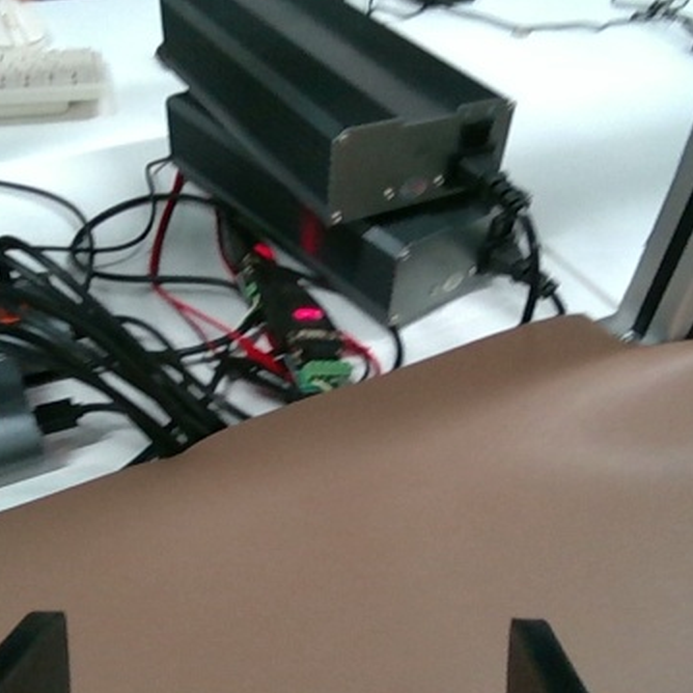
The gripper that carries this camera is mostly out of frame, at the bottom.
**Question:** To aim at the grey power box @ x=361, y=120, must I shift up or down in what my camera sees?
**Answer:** Up

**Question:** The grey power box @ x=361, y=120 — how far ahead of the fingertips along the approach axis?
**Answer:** 24.3 centimetres

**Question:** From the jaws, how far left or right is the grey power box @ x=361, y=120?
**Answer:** 2.3 centimetres to the right

